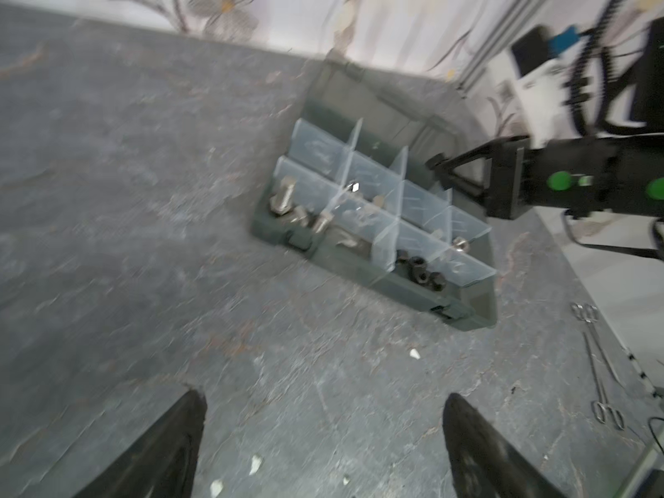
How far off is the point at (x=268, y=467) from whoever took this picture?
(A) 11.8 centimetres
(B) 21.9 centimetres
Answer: B
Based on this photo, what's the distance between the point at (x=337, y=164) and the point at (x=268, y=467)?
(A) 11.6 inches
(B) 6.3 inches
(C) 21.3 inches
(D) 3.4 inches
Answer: A
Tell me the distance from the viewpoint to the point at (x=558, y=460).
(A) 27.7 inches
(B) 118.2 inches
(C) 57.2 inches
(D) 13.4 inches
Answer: D
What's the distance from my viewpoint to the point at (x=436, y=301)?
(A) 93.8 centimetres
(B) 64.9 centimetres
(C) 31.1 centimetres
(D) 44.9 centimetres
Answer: C
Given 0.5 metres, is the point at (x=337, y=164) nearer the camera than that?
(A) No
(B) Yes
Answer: B
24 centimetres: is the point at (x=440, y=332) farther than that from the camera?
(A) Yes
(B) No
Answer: A
